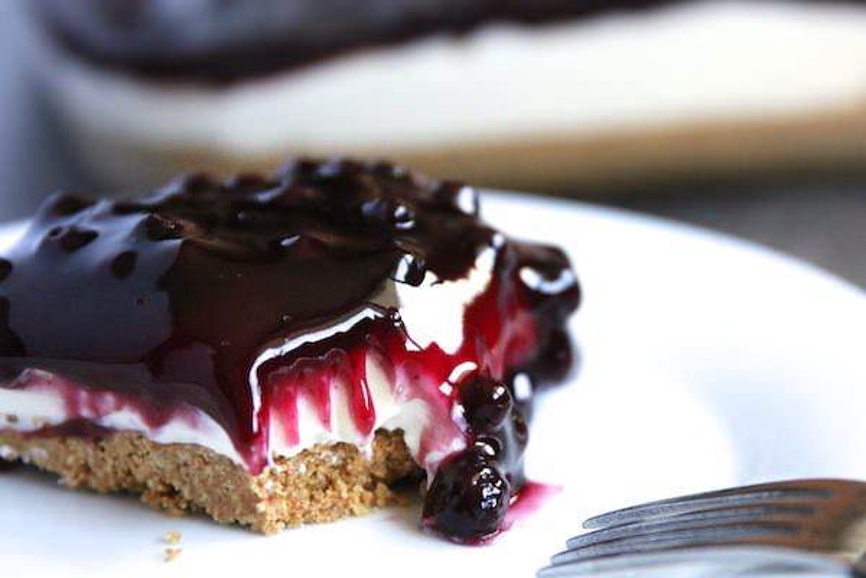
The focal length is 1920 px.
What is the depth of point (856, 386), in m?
0.260
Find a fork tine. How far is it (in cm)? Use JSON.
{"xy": [681, 539], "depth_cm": 22.3}
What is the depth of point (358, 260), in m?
0.248
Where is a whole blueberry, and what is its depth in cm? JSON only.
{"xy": [466, 497], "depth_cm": 23.8}
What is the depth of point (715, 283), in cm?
29.5
